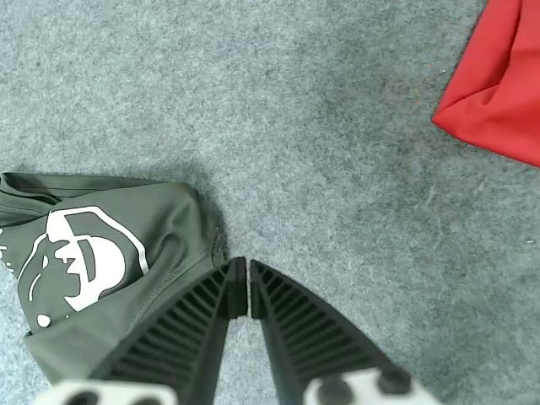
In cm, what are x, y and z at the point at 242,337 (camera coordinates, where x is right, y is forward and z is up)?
(-1.9, 28.6, -10.0)

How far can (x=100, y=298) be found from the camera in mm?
261

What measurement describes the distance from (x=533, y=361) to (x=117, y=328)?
28.1 centimetres

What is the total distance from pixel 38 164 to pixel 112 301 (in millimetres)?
141

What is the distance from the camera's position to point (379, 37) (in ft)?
0.88

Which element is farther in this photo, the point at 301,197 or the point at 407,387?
the point at 301,197

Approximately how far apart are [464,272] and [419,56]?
0.15 meters

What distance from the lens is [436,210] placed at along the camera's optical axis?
26.3 cm

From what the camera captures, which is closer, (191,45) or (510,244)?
(510,244)

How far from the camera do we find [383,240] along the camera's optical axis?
0.27 metres

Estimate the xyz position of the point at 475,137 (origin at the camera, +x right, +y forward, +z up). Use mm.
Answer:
(135, 250, 43)

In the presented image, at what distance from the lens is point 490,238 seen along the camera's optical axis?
0.26m

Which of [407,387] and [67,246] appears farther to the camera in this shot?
[67,246]

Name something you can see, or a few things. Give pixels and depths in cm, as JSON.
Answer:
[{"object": "olive shirt", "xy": [169, 254], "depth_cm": 27.9}]

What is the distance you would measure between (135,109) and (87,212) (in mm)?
90

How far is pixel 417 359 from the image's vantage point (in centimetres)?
26.5

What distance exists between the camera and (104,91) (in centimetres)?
30.5

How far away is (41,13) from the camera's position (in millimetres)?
314
